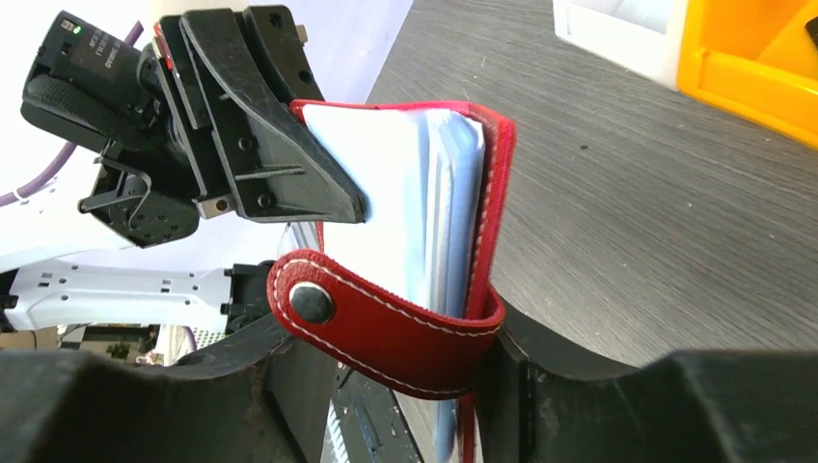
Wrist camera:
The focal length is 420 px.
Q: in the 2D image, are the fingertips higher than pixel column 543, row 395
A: yes
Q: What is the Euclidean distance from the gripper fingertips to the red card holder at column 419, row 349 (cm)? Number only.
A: 6.8
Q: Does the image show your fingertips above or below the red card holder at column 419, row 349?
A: above
